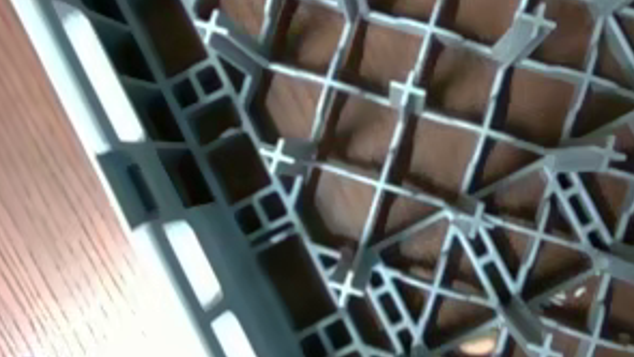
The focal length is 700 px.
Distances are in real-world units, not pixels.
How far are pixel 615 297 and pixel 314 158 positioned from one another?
0.495 ft

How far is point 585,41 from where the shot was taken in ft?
1.019

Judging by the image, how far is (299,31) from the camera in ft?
1.061

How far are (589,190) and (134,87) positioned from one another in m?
0.204

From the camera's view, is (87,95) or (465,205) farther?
(465,205)

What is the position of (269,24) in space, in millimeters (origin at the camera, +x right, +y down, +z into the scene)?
(-21, -70, 318)

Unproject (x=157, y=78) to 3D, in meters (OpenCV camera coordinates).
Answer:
(-0.071, -0.045, 0.318)

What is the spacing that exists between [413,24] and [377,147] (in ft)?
0.190

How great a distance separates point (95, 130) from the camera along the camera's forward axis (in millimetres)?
259

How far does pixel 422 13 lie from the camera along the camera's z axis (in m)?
0.316

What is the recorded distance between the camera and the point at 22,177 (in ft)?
1.132

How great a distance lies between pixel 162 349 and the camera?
33.6cm

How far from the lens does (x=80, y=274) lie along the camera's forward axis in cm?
34.1

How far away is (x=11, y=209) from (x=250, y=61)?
0.137 m

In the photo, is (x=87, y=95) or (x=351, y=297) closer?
(x=87, y=95)

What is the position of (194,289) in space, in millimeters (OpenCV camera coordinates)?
(-46, 42, 273)

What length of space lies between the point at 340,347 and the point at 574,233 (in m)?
0.117

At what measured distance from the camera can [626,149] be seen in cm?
30.5

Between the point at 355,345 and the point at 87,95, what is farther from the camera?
the point at 355,345

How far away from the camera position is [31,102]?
345mm

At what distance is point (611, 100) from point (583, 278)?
8.2 centimetres
